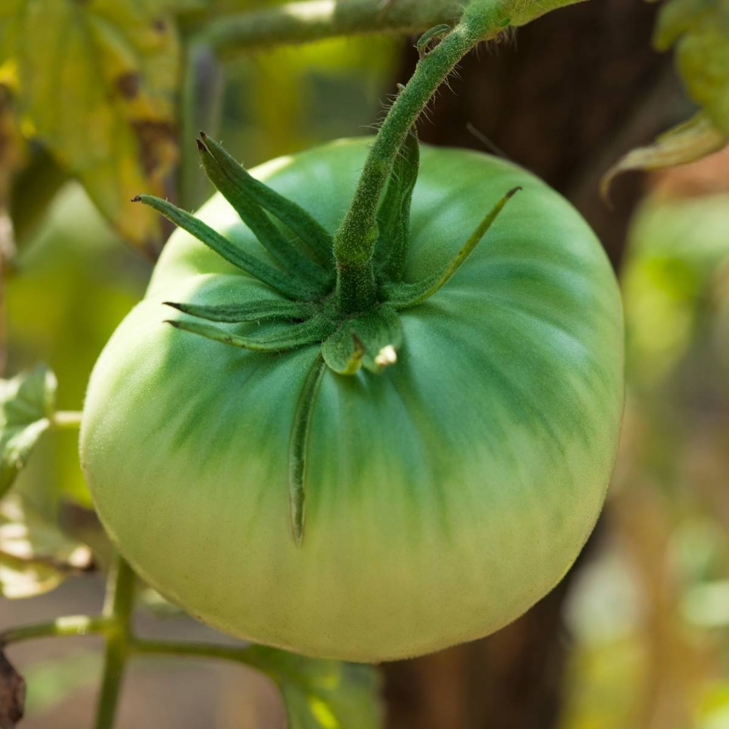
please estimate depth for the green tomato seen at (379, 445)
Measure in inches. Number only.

9.3

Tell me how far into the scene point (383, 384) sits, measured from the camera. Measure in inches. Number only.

9.6

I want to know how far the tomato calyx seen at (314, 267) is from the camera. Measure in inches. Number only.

10.4

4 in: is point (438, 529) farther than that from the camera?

yep

